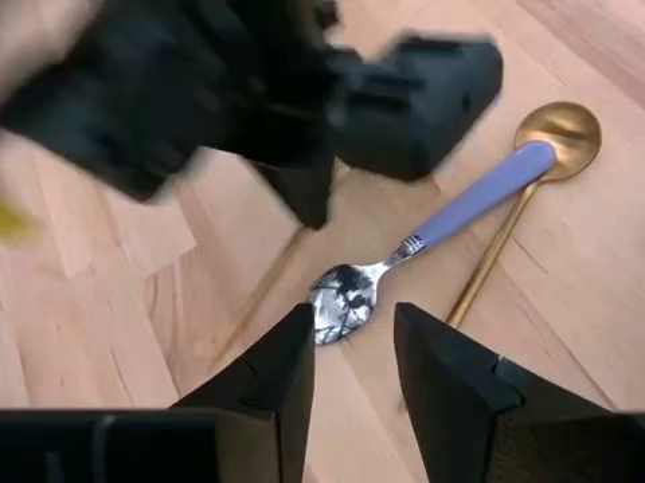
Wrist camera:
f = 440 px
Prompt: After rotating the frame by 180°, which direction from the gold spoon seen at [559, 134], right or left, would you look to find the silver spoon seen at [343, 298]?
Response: right

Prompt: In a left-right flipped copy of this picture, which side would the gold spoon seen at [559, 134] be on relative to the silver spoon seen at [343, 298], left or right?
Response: left

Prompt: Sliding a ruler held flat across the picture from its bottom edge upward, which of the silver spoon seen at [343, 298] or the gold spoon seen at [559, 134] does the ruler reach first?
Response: the silver spoon

